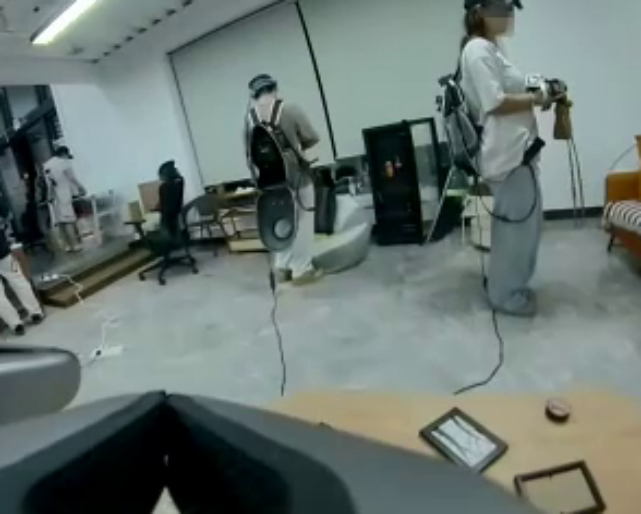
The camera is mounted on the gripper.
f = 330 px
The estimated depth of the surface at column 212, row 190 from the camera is 3.87 metres.
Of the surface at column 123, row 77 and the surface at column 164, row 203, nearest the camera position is the surface at column 164, row 203.
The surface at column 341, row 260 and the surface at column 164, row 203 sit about 1.64 metres from each other.
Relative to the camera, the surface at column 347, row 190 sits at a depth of 3.60 metres.
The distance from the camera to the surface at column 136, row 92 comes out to 3.36 metres.
